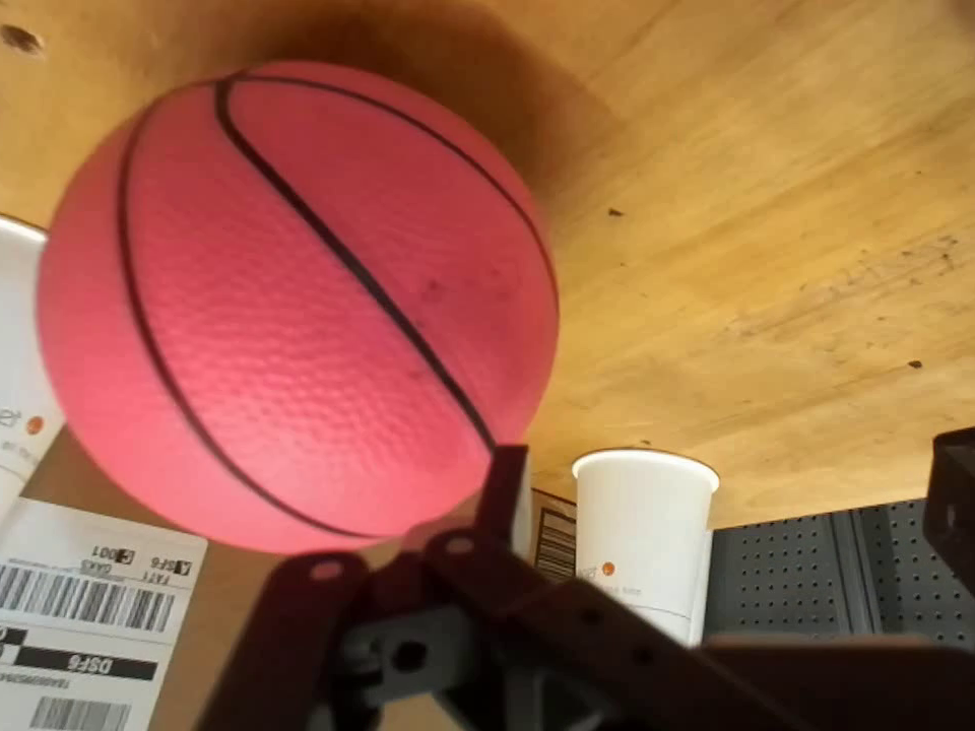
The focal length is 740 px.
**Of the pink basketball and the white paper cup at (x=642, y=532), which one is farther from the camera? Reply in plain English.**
As for the white paper cup at (x=642, y=532) and the pink basketball, the farther away is the white paper cup.

